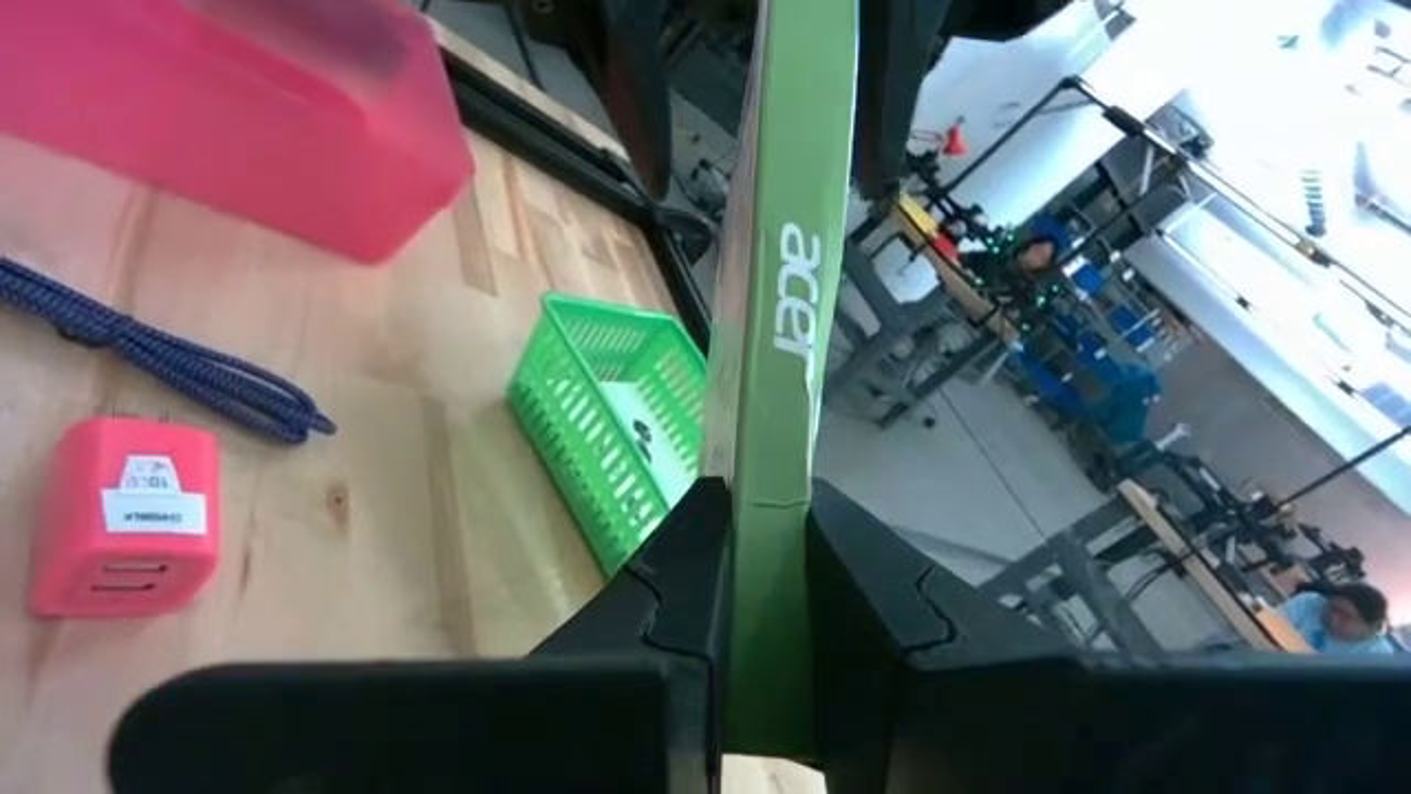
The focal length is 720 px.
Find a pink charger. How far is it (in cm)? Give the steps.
Pixel: (124, 559)
Opposite edges: (124, 417), (124, 614)
Size in the image = 614 - 417 = 197 px
True size ≈ 5.1 cm
Depth = focal length · true size / size in the image = 720 · 5.1 / 197 = 18.6 cm
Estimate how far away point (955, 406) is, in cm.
431.7
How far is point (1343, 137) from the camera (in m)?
3.76
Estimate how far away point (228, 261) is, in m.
0.29
